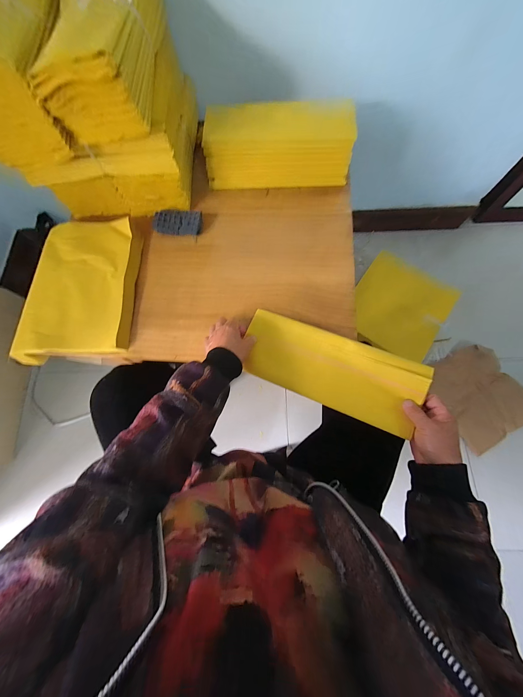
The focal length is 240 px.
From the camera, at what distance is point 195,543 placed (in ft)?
0.623

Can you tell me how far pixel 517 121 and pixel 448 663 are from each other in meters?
1.122

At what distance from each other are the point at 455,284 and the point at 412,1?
158.6 cm

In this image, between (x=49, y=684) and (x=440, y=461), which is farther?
(x=440, y=461)

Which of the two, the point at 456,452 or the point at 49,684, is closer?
the point at 49,684

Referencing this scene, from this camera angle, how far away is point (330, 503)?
0.804ft

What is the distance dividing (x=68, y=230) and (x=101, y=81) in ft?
0.983

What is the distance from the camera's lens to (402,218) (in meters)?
0.992

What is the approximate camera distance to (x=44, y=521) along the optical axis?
195 millimetres

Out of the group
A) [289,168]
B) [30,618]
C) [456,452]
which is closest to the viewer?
[30,618]

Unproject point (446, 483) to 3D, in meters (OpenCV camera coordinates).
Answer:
(0.249, 0.181, 0.328)

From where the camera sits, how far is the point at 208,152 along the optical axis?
1.753 feet

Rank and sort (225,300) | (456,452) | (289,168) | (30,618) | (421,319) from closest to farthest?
(30,618), (456,452), (225,300), (289,168), (421,319)

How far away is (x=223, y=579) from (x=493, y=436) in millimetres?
1049

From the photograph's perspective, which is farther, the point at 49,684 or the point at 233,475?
the point at 233,475

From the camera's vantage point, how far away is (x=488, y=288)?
5.329 feet

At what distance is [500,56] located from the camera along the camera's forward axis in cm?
56.9

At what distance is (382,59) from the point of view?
0.640 m

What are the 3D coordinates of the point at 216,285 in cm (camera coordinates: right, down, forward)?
(-9.7, -13.6, 52.7)

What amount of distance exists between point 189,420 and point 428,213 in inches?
46.12

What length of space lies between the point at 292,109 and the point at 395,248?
2.650 feet

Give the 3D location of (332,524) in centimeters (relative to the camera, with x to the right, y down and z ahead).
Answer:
(6.4, 15.9, 22.1)

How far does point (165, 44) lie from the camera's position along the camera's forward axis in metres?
0.478
